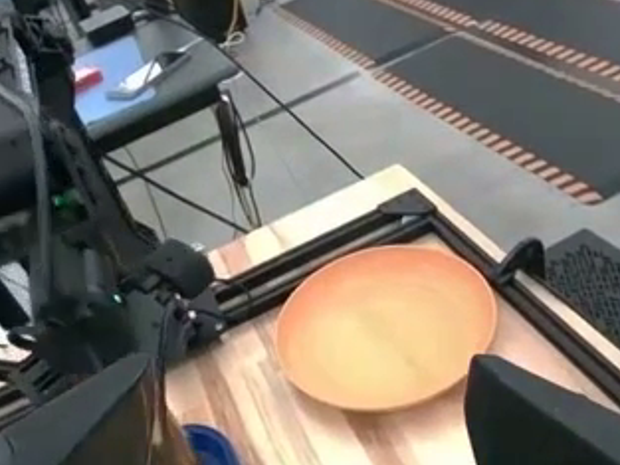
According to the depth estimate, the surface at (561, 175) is two hundred sixty-six centimetres from the camera.
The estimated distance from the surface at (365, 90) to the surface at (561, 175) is one hundred thirty-five centimetres.
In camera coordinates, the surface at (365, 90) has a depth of three hundred sixty-seven centimetres.
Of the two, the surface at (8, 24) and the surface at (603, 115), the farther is the surface at (603, 115).
